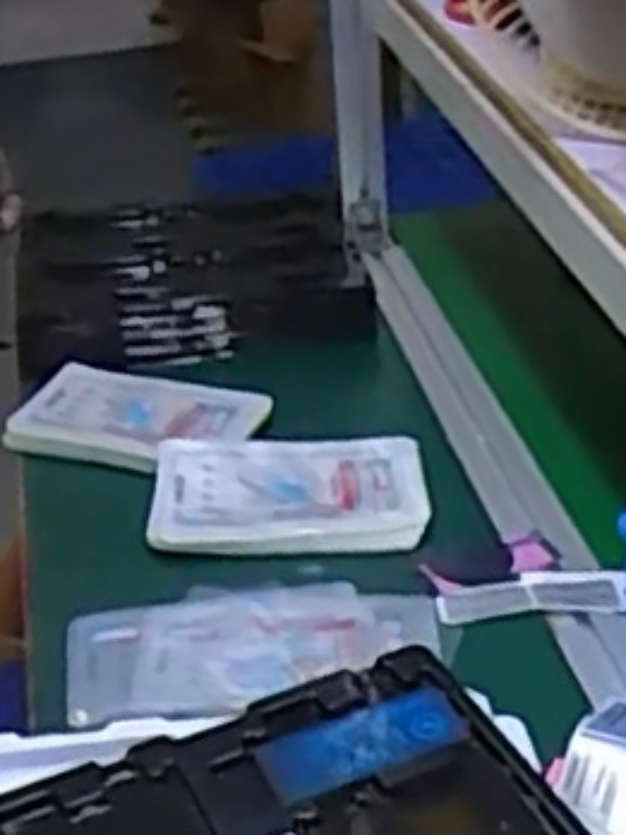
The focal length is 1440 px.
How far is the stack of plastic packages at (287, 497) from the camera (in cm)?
92.9
